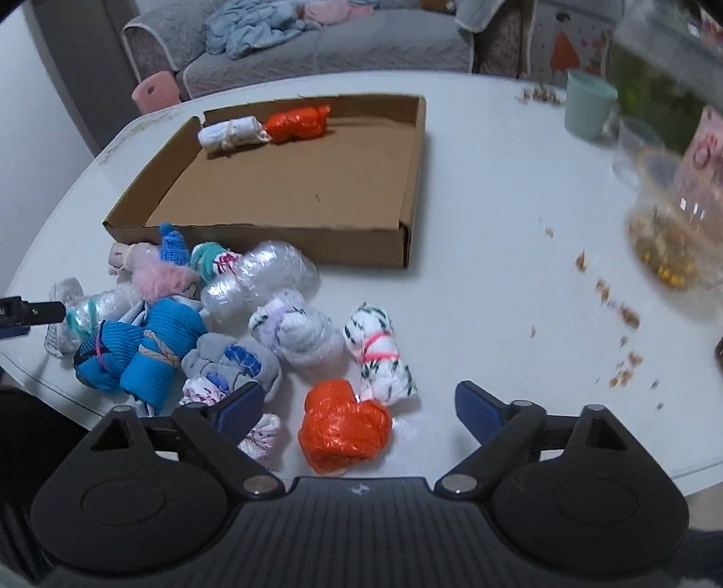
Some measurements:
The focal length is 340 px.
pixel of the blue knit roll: [144, 358]
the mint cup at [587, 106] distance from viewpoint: 11.2 inches
